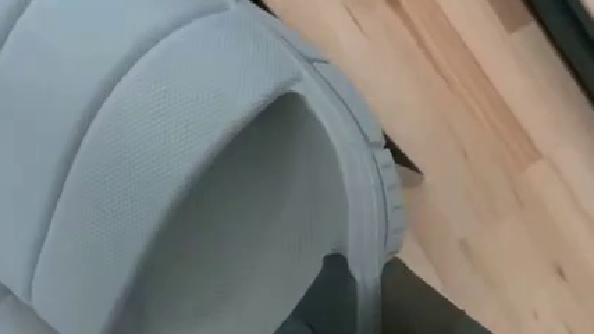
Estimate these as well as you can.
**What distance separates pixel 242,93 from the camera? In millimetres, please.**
100 millimetres

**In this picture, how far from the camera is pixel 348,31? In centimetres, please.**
30.9 centimetres

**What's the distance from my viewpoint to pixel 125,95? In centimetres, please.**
10.3 centimetres

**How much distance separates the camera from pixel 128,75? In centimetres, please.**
10.2 centimetres

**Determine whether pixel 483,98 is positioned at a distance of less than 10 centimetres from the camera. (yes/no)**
no

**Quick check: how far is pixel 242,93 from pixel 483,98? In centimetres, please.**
22.4 centimetres

